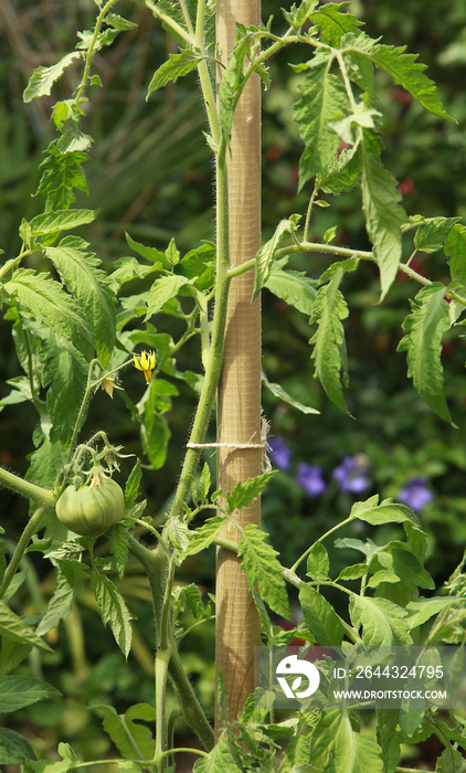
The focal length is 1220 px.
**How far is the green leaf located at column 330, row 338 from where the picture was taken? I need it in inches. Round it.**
28 inches

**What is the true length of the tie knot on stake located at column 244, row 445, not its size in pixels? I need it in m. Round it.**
0.06 metres

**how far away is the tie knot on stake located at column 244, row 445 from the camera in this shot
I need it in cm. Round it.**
81 centimetres

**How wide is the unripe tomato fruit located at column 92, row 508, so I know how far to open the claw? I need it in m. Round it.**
0.04 metres

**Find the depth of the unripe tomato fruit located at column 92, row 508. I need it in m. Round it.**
0.72 metres

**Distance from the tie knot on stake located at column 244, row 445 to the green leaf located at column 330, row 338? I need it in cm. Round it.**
13 centimetres

